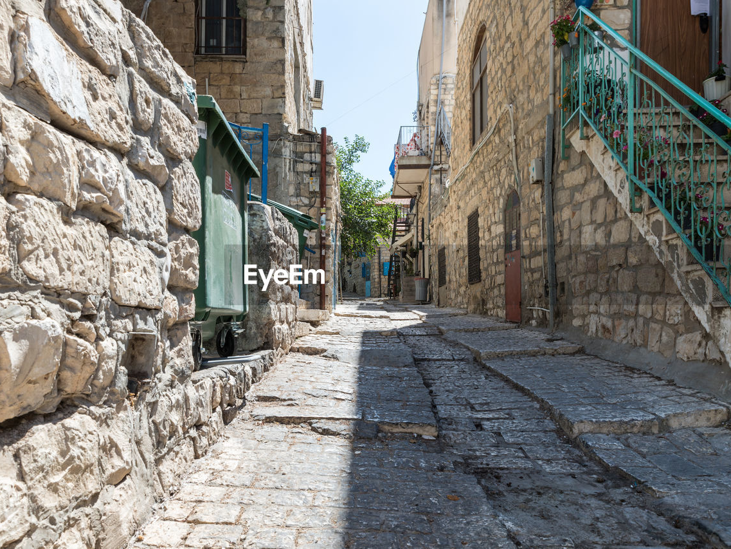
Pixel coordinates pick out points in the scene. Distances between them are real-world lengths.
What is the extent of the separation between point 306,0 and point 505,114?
801 centimetres

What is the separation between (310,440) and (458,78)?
36.3 ft

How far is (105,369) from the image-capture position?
1.83 meters

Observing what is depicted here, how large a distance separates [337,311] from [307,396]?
7.52 meters

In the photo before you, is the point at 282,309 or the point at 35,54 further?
the point at 282,309

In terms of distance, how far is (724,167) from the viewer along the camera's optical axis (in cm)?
458

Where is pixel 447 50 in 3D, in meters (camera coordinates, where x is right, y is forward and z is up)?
(2.72, 18.55, 7.42)

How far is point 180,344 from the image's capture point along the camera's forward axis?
2.63 m

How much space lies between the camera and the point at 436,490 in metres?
2.60

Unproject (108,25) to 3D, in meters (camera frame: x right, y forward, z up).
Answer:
(-0.91, 1.95, 0.88)

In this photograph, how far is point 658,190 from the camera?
436 centimetres

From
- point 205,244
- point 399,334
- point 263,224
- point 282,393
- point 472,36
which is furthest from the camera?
point 472,36

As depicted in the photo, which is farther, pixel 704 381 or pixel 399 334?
pixel 399 334

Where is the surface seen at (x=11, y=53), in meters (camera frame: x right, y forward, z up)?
(-0.90, 1.39, 0.56)

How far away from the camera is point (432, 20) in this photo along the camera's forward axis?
62.7 ft

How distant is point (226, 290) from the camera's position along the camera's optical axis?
3681 millimetres

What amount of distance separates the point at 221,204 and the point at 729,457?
3192 mm

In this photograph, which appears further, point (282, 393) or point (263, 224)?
point (263, 224)

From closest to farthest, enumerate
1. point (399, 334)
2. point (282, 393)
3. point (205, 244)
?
point (205, 244)
point (282, 393)
point (399, 334)

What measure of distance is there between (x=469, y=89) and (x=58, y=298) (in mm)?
11028

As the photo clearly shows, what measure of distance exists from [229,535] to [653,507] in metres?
1.79

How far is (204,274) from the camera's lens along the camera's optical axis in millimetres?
3223

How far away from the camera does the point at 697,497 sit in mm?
2444
